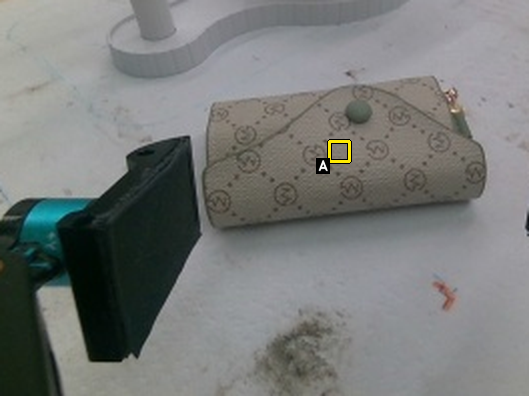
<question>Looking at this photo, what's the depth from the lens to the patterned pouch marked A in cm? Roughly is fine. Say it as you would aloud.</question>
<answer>sixteen centimetres</answer>
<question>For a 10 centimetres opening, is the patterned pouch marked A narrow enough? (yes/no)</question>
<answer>yes</answer>
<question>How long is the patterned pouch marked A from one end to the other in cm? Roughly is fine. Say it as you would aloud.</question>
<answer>ten centimetres</answer>
